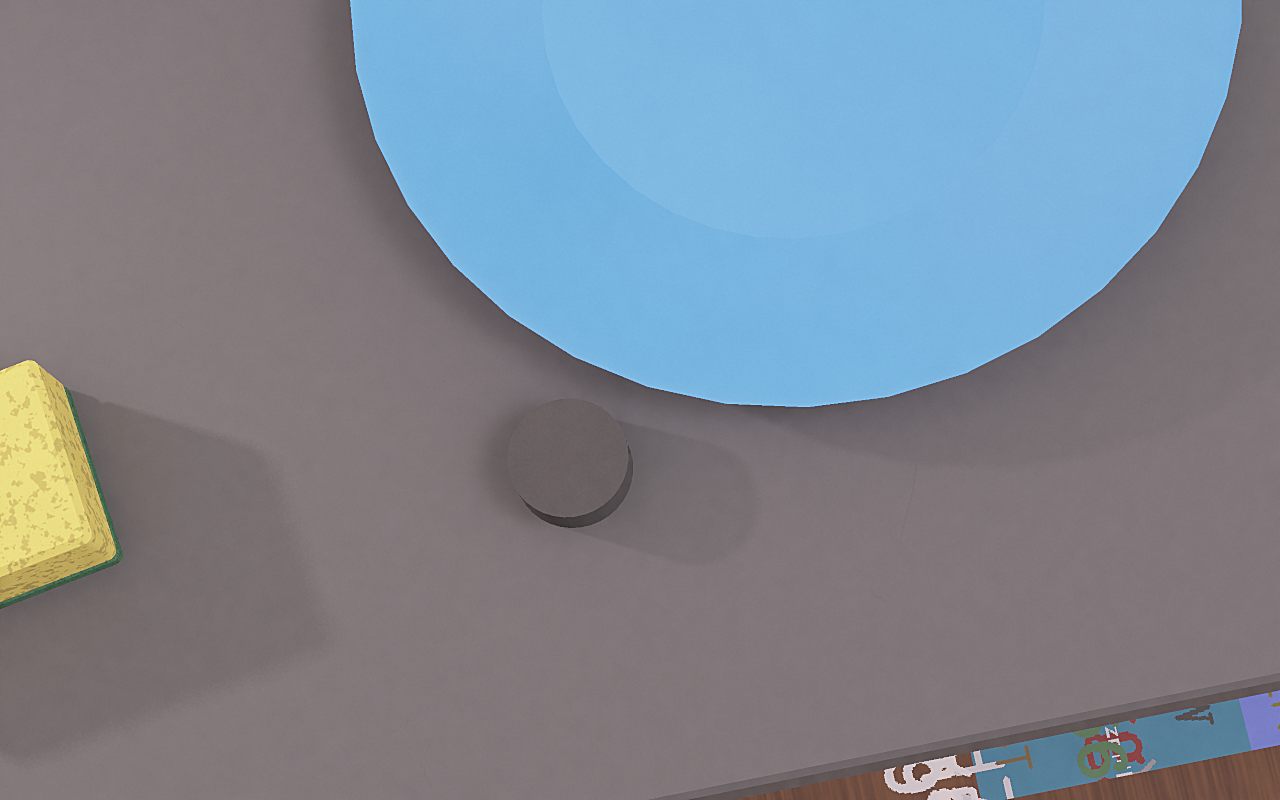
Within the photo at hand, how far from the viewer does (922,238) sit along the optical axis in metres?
0.73

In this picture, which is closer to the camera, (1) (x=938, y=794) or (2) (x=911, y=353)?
(2) (x=911, y=353)

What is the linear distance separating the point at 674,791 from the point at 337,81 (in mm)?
237

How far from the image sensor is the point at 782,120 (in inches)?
29.35

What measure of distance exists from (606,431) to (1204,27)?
20.8cm

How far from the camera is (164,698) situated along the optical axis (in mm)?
723

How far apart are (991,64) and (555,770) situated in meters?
0.24

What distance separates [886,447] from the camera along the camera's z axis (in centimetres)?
72.3

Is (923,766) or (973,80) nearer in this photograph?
(973,80)

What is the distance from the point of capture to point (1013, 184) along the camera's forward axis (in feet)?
2.40

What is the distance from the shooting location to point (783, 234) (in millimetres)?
737

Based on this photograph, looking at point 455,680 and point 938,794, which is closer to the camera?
point 455,680

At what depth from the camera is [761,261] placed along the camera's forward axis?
73.3 cm

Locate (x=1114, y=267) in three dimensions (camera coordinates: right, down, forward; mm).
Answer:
(133, -37, 708)

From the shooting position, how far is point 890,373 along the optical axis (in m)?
0.71

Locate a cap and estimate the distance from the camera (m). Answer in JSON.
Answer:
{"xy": [570, 463], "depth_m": 0.713}

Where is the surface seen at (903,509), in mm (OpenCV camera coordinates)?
(75, 31, 718)

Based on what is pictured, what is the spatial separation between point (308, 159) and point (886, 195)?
0.570ft
